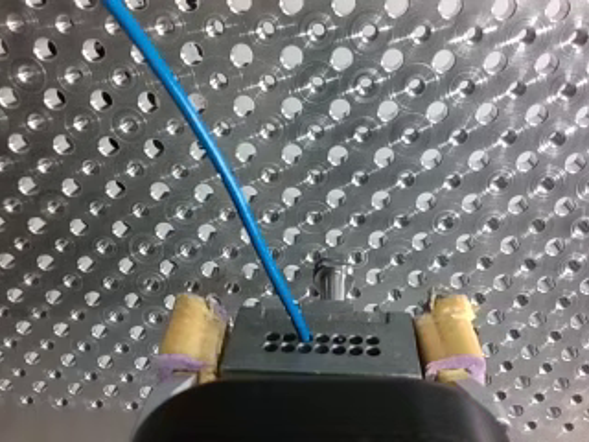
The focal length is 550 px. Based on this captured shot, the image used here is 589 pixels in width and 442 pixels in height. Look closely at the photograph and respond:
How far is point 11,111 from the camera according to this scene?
0.791 feet

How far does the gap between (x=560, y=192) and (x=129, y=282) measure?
20.3 centimetres

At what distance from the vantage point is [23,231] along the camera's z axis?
0.266 m

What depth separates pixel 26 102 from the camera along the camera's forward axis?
239mm

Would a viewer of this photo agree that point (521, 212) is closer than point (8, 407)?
Yes

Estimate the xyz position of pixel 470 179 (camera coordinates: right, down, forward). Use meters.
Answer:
(0.076, -0.018, 0.237)

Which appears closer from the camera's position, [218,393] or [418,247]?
[218,393]

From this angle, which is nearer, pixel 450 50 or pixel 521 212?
pixel 450 50

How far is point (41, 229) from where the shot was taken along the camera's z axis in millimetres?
266

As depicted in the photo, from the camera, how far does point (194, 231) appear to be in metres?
0.259

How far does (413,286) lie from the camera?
0.262 metres

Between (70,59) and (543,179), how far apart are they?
202 millimetres

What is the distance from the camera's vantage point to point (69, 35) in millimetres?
226

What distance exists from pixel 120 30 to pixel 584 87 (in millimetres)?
184

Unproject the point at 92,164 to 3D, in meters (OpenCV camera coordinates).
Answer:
(-0.089, -0.025, 0.249)

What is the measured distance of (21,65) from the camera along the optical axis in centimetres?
23.3

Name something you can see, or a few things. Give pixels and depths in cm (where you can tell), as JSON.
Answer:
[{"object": "short peg", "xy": [334, 277], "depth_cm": 25.7}, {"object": "blue cable", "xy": [219, 166]}]

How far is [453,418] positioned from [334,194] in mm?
168
